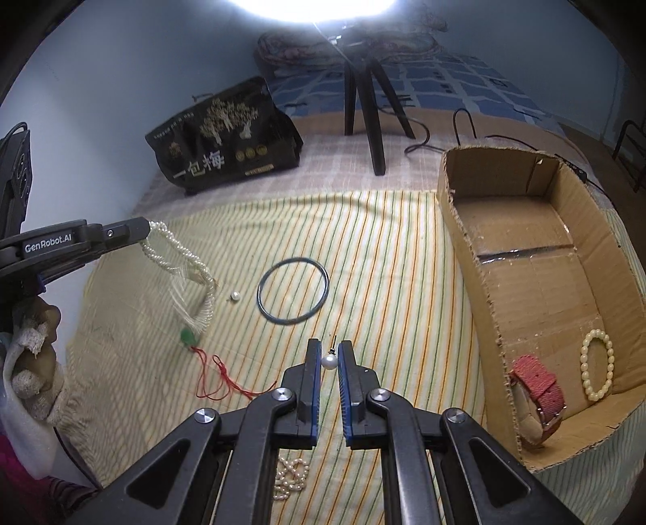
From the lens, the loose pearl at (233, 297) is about 25 cm away.
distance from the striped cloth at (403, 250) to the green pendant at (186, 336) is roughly 24 cm
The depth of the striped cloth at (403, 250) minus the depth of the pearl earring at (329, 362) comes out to 10 cm.
